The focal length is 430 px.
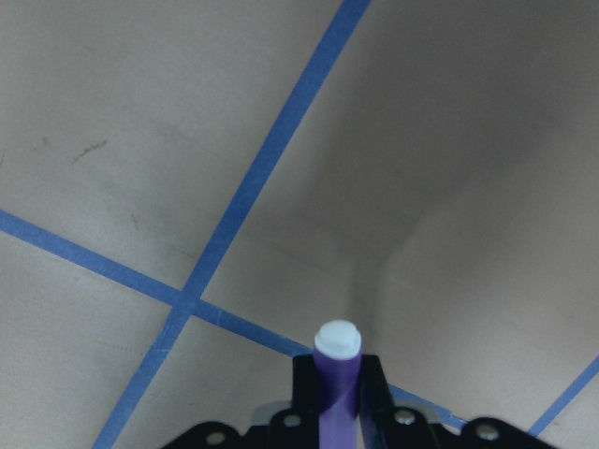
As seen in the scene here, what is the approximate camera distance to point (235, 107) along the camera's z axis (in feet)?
0.635

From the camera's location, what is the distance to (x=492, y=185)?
218 millimetres

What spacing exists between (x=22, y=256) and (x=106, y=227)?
0.143ft

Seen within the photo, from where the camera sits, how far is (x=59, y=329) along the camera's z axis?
22.6cm

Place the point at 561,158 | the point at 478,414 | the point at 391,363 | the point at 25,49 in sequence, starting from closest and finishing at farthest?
1. the point at 25,49
2. the point at 561,158
3. the point at 391,363
4. the point at 478,414

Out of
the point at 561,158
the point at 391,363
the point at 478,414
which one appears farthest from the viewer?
the point at 478,414

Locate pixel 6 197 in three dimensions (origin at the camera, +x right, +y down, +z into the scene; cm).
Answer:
(-13.6, -1.3, 19.9)

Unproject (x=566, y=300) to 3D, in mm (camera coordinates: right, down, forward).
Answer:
(152, 43, 248)

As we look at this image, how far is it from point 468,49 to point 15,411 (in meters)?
0.302

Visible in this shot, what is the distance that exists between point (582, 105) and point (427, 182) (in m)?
0.082

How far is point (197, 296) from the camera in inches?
8.89

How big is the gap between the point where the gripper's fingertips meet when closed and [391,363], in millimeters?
104

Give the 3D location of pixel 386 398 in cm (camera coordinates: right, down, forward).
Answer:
(2.4, 4.9, 12.3)

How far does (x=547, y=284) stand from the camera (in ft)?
0.797

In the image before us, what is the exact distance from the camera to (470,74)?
197mm

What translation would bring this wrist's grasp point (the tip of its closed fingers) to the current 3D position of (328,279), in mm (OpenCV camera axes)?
(1, -29, 69)

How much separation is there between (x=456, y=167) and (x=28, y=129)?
0.197 metres

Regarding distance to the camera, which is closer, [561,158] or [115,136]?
[115,136]

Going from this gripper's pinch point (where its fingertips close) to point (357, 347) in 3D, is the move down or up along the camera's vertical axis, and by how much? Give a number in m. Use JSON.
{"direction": "up", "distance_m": 0.018}

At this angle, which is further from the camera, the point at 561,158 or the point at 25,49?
the point at 561,158

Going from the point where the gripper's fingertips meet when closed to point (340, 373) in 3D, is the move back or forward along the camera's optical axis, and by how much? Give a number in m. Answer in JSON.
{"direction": "back", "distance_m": 0.021}

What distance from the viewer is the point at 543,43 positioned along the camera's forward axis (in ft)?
0.640

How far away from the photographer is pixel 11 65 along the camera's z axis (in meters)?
0.180

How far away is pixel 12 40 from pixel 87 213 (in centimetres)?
7.8

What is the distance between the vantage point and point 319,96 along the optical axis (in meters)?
0.195

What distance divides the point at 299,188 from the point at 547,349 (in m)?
0.182
